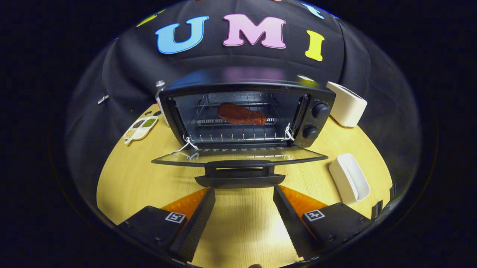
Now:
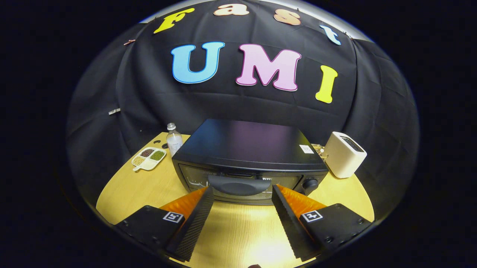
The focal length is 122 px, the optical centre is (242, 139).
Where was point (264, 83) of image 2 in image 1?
[252, 42]
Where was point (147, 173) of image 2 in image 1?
[138, 143]
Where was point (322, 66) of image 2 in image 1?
[307, 31]
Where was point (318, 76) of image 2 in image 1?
[305, 38]
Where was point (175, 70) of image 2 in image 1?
[160, 45]
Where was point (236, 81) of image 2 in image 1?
[223, 43]
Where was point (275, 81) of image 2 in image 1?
[262, 40]
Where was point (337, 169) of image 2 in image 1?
[339, 116]
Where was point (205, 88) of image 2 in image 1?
[193, 54]
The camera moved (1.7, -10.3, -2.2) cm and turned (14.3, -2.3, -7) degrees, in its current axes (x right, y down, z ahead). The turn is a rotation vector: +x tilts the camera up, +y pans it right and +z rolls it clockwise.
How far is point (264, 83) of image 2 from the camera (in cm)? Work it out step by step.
Match in image 1: (252, 42)
Lens distortion: too large to triangulate
Estimated depth ≈ 62.3 cm
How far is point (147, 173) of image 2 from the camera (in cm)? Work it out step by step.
Match in image 1: (138, 143)
Lens distortion: too large to triangulate
Estimated depth ≈ 33.7 cm
